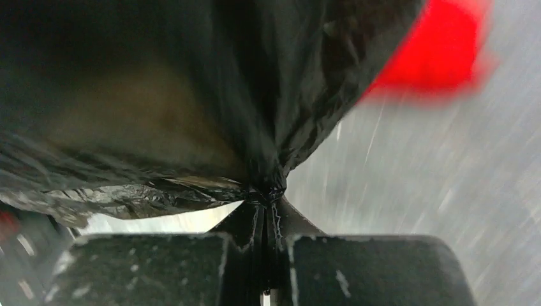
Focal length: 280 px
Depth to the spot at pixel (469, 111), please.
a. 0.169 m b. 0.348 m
b.
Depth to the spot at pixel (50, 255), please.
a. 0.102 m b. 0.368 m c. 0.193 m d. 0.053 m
b.
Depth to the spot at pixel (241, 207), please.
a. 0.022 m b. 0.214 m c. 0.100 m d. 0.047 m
c.
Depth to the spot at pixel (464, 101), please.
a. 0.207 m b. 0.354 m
b.
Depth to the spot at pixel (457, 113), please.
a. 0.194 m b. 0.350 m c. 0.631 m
b.
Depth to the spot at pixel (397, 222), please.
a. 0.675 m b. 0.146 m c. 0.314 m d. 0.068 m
c.
